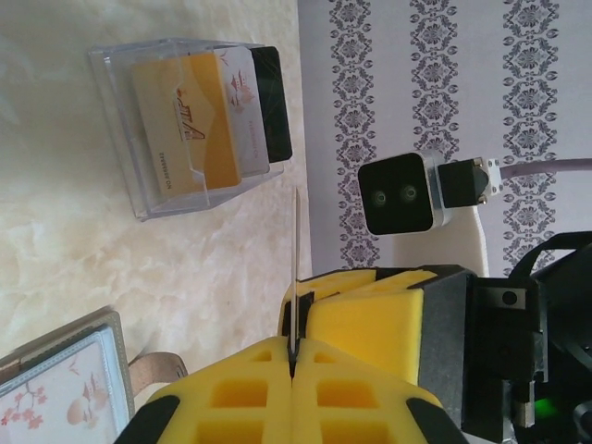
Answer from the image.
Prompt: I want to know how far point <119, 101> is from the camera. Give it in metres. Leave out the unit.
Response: 0.222

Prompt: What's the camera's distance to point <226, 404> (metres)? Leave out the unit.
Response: 0.071

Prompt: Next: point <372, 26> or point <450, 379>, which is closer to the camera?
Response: point <450, 379>

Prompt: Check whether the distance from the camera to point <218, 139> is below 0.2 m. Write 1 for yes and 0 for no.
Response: 0

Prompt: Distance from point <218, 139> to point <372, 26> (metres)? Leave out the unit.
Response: 0.495

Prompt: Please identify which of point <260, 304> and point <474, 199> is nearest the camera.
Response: point <474, 199>

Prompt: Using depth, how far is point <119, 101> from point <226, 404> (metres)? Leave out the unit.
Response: 0.209

